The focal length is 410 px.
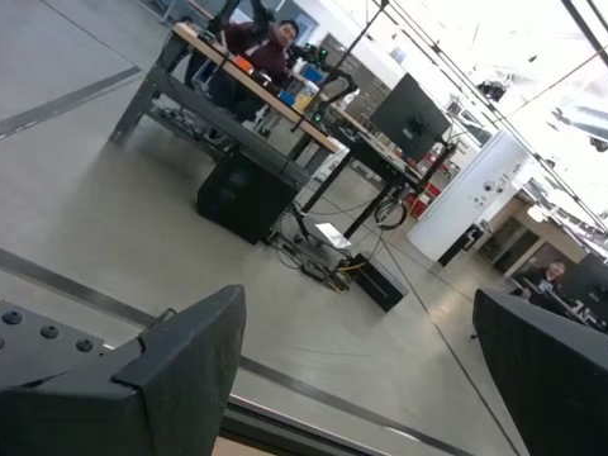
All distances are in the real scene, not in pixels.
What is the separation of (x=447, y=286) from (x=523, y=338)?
439.3cm

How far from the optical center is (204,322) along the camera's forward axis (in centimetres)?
8.3

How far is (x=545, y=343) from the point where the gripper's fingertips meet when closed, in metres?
0.04

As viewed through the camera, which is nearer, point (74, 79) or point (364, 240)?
point (74, 79)

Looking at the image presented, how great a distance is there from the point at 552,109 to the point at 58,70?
14.312 feet

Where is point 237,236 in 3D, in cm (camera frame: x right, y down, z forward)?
(-36.3, 4.6, 229.2)

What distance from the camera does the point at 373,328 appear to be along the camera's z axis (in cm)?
243.2

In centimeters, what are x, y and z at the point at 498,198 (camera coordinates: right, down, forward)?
(198.8, -30.4, 408.4)

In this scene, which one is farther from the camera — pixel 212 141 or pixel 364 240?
pixel 364 240

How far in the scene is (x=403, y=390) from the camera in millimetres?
2101

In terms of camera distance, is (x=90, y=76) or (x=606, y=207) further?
(x=606, y=207)

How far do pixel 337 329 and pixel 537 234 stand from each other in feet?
10.38

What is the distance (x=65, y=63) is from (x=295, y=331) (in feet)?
6.91

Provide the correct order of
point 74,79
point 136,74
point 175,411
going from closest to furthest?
point 175,411, point 74,79, point 136,74

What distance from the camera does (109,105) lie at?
8.119 feet

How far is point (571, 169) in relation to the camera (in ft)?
13.84

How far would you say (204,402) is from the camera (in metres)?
0.08

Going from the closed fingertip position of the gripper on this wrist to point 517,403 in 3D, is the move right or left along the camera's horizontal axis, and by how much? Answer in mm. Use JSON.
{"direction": "right", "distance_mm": 30}

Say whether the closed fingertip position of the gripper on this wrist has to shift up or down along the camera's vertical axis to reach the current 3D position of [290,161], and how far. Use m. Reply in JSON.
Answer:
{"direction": "up", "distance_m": 0.386}

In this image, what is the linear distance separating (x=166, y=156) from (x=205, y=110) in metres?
0.45

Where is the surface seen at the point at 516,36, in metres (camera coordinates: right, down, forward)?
(2.120, -1.916, 3.977)

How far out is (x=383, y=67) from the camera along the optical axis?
3.76 metres

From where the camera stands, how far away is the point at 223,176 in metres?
2.17

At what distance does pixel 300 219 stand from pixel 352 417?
1.34 m

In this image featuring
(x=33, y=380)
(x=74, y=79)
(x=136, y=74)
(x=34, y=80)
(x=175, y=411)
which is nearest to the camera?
(x=175, y=411)

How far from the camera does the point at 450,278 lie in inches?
172.13

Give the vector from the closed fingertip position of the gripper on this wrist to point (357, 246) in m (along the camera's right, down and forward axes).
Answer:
(0.421, 0.128, 3.173)
